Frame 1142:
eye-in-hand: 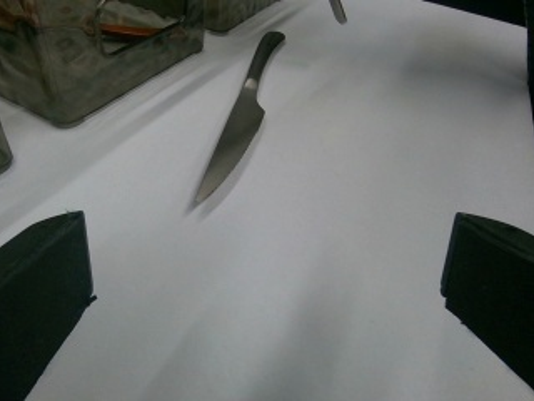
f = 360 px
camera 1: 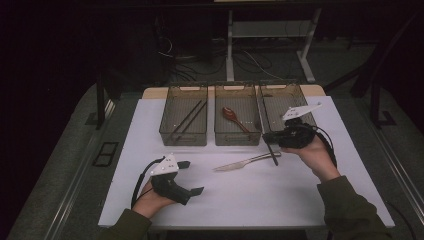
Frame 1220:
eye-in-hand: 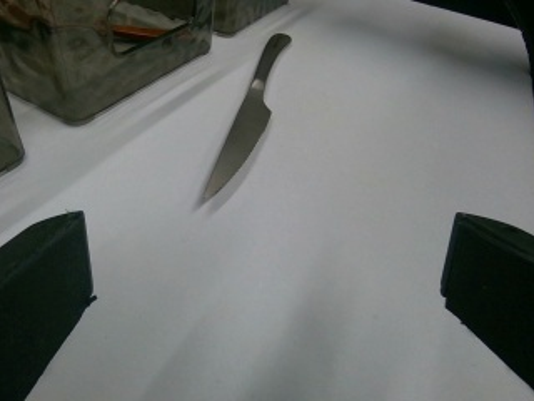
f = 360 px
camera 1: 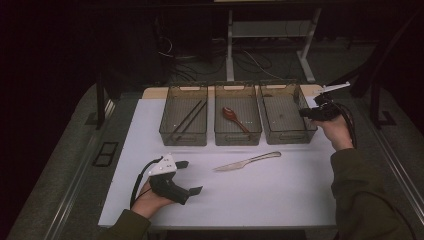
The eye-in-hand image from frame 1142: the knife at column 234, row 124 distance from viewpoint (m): 0.225
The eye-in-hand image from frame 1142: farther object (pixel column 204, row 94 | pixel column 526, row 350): pixel column 204, row 94
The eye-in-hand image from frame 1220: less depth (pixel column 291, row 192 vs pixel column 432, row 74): pixel column 291, row 192
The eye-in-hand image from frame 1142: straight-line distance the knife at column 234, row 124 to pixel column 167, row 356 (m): 0.143
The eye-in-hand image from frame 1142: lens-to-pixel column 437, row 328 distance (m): 0.160
